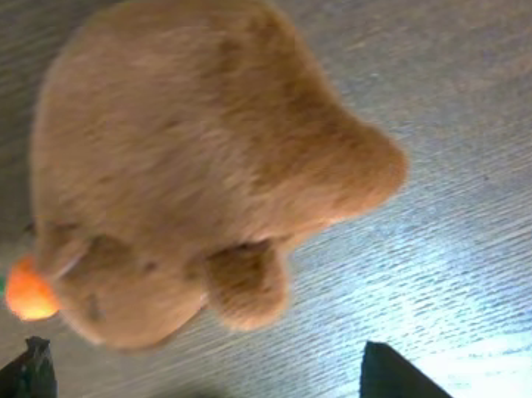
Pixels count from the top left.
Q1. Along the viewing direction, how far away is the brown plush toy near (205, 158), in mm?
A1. Somewhere near 117 millimeters.

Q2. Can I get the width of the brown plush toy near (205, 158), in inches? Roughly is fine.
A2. Around 4 inches across.

